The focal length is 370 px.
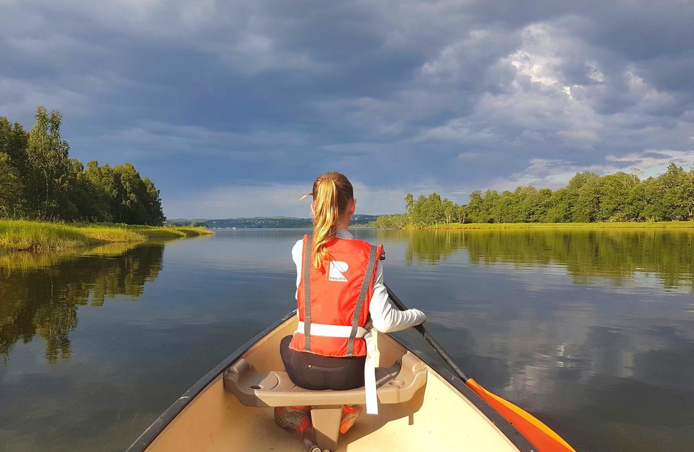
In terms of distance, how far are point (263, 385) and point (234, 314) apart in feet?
20.4

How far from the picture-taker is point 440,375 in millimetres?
2988

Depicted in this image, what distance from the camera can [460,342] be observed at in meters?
6.88

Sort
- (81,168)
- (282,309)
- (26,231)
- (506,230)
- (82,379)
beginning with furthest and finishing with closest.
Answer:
1. (506,230)
2. (81,168)
3. (26,231)
4. (282,309)
5. (82,379)

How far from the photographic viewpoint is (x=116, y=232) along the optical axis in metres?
38.0

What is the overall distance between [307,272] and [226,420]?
1449 millimetres

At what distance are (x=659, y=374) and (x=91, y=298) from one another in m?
12.6

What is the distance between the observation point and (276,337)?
425 centimetres

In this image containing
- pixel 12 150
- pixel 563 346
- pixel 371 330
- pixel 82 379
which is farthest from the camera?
pixel 12 150

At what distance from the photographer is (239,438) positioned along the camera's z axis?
3049mm

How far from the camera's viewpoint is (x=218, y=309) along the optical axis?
9.33 m

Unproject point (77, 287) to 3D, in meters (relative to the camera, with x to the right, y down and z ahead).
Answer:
(-8.53, 1.94, 11.81)

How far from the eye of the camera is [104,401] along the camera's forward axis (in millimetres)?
4484

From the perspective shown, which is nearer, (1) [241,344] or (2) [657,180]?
(1) [241,344]

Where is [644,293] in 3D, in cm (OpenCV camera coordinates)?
(857, 195, 1074)

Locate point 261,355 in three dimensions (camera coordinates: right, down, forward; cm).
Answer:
(-90, 136, 392)

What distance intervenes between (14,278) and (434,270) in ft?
51.4

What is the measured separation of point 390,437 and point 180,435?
5.63ft

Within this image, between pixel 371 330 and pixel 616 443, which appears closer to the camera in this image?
pixel 371 330

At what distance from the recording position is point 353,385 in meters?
2.83

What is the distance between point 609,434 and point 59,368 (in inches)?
281

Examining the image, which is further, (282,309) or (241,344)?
(282,309)

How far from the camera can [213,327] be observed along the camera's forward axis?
7754 mm
